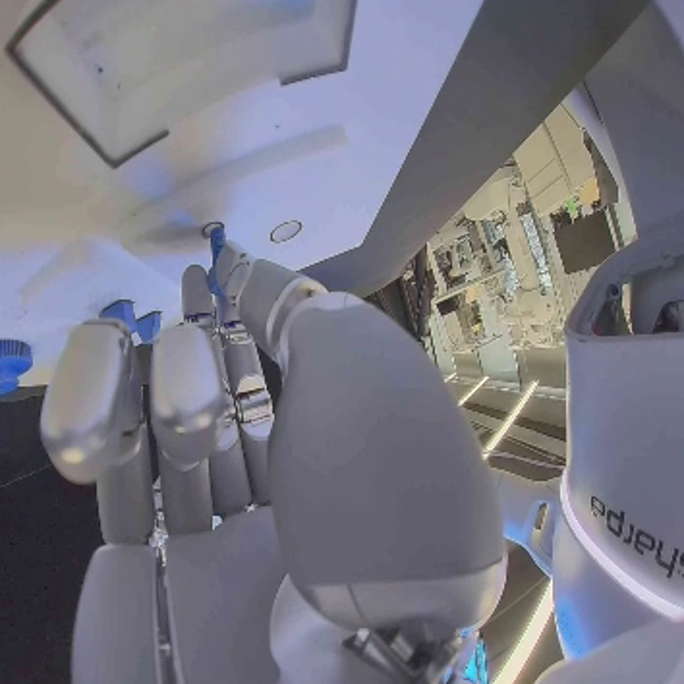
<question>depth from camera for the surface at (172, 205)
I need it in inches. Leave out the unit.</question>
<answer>3.6</answer>
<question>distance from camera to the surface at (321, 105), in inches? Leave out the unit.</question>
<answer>3.4</answer>
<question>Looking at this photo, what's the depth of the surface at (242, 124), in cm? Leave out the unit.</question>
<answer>7.6</answer>
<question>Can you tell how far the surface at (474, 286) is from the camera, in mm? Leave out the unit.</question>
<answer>3156</answer>
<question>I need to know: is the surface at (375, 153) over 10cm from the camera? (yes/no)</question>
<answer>yes</answer>
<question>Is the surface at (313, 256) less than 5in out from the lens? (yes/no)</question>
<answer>no</answer>
